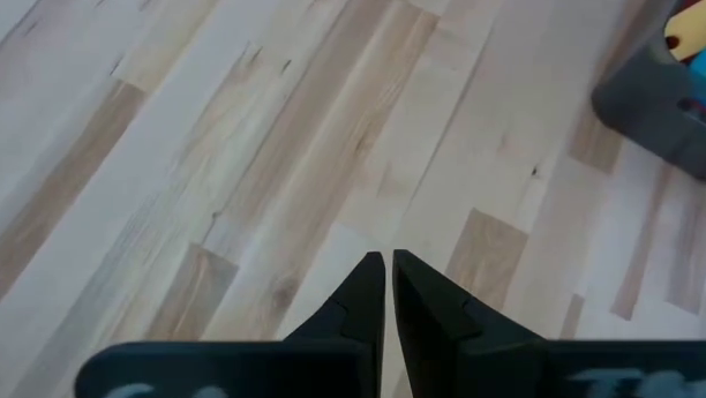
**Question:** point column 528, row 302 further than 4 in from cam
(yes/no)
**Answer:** yes

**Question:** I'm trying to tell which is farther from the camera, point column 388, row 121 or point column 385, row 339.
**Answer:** point column 388, row 121

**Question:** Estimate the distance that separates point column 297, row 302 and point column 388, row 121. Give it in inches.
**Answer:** approximately 6.1 in

